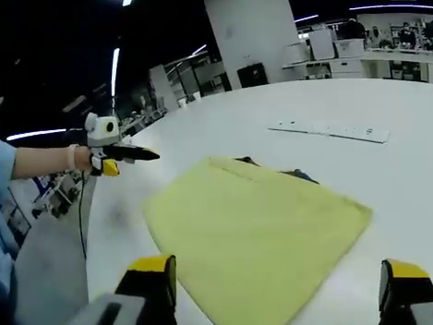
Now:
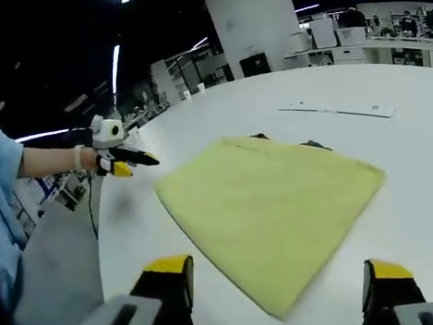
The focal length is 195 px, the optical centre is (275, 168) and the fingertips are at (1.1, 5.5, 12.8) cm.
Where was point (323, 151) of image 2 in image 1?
[310, 184]
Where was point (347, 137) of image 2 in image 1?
[338, 164]
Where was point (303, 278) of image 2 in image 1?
[281, 318]
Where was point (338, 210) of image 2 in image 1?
[319, 252]
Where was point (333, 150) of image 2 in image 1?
[320, 184]
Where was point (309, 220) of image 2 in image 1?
[289, 260]
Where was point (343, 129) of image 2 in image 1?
[335, 155]
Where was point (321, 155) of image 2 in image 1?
[307, 188]
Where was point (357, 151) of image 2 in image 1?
[346, 182]
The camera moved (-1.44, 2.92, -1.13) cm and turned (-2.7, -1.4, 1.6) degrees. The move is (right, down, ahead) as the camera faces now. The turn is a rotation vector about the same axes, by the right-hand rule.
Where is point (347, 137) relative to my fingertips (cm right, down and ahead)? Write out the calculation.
Same point in image 1: (338, 164)
Lens distortion: too large to triangulate
Depth ≈ 30.0 cm
Right of the camera ≈ 11.8 cm
Down from the camera ≈ -5.1 cm
Offset = (right, down, depth) − fingertips = (11.8, -5.1, 30.0) − (1.1, 5.5, 12.8) = (10.7, -10.6, 17.2) cm
Is that point where the fingertips would close? no
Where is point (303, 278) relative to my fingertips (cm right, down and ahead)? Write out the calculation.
Same point in image 1: (281, 318)
Lens distortion: too large to triangulate
Depth ≈ 14.3 cm
Right of the camera ≈ 2.3 cm
Down from the camera ≈ 9.2 cm
Offset = (right, down, depth) − fingertips = (2.3, 9.2, 14.3) − (1.1, 5.5, 12.8) = (1.2, 3.7, 1.5) cm
Is that point where the fingertips would close? no
